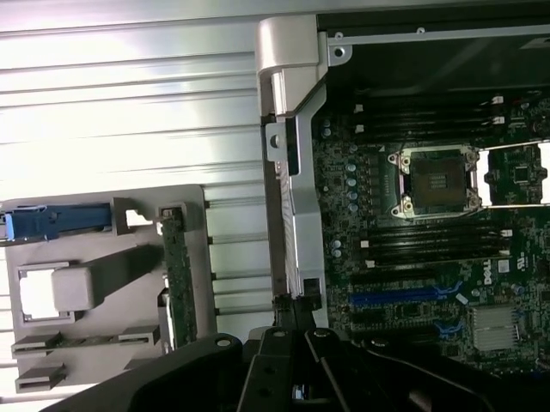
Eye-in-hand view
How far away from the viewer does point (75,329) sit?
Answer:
14.3 in.
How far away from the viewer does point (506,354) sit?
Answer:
14.1 in.
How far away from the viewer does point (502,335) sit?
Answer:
13.8 in.
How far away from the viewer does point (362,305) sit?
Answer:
13.9 in.
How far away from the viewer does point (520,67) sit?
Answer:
11.5 in.
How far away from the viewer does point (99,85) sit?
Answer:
14.3 in.
